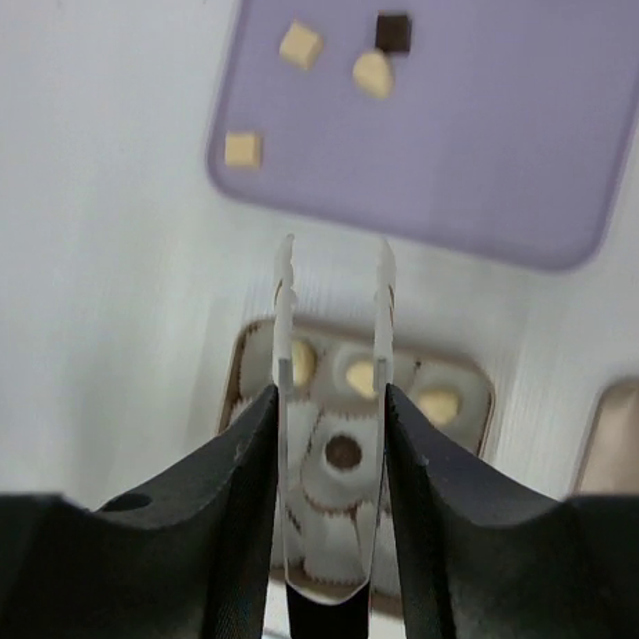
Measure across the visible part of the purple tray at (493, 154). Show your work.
Real size ≈ 30.9 cm
Opposite edges: (233, 45), (628, 135)
Size in the image = √((628 - 233)² + (135 - 45)²) = 405 px
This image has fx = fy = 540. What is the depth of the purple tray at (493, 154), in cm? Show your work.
Distance = focal length × real size / size in the image = 540 × 30.9 / 405 = 41.2 cm
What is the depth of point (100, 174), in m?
0.453
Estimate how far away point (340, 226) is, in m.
0.423
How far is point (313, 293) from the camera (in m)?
0.429
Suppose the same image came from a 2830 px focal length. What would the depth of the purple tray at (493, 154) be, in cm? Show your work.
Distance = focal length × real size / size in the image = 2830 × 30.9 / 405 = 215.9 cm
